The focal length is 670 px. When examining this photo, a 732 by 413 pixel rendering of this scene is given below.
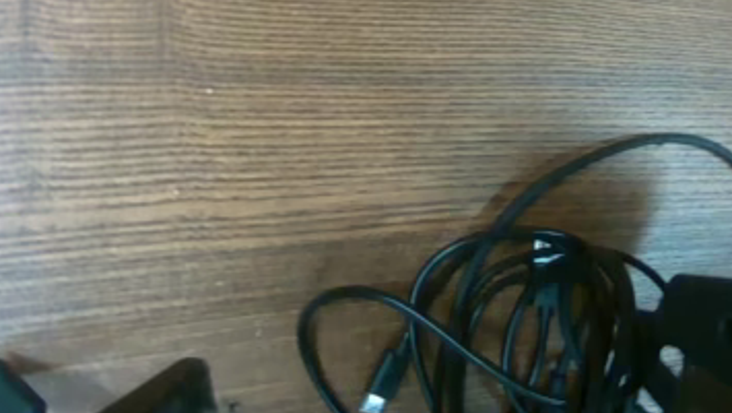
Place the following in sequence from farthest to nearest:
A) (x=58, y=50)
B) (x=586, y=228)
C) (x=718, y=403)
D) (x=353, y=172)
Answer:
1. (x=586, y=228)
2. (x=353, y=172)
3. (x=58, y=50)
4. (x=718, y=403)

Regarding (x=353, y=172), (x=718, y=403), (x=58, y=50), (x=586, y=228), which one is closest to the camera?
(x=718, y=403)

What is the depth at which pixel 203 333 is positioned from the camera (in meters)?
0.220

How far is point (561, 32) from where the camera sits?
0.246 m

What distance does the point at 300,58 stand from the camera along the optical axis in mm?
221

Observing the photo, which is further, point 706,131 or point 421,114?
point 706,131

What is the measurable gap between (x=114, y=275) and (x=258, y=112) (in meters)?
0.065

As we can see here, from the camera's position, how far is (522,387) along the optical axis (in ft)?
0.772

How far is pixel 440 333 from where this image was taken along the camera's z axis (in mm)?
231

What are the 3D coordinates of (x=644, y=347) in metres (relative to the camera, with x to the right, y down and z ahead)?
(0.086, 0.044, 0.200)

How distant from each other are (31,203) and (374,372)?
0.389ft

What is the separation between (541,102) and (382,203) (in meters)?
0.072

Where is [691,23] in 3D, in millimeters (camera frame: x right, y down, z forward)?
(137, -77, 262)

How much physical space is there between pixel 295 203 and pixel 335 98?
0.037 m

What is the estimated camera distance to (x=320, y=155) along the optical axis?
0.225 metres

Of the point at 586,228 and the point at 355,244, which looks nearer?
the point at 355,244

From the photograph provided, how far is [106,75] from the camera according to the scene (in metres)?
0.207

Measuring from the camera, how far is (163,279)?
21.6 cm

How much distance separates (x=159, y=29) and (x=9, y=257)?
0.078m

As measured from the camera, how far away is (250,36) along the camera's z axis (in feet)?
0.711

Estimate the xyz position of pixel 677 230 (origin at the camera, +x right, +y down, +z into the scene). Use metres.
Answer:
(0.130, 0.010, 0.267)

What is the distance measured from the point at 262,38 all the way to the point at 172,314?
0.298ft

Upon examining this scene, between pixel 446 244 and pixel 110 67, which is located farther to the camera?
pixel 446 244
